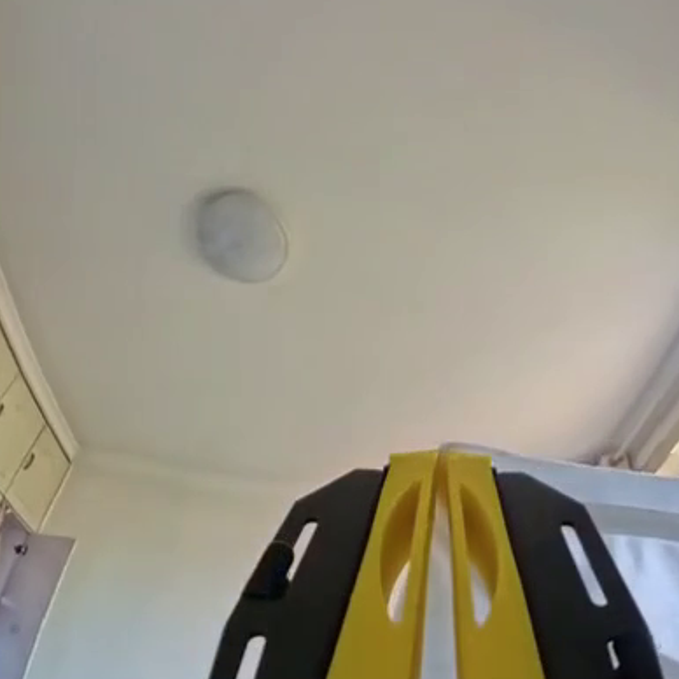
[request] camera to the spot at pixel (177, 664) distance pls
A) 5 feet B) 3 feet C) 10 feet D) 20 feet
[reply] C
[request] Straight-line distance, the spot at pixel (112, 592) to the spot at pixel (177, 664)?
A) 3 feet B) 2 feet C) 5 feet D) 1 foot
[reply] A
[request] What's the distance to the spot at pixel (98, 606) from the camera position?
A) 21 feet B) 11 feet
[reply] B
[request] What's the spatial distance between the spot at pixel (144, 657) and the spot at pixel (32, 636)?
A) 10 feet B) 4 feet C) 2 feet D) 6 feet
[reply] B
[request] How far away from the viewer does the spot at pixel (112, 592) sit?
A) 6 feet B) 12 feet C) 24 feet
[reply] B
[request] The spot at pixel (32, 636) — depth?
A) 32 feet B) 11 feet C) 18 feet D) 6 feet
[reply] B
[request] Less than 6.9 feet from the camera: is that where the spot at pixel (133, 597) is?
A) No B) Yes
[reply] A
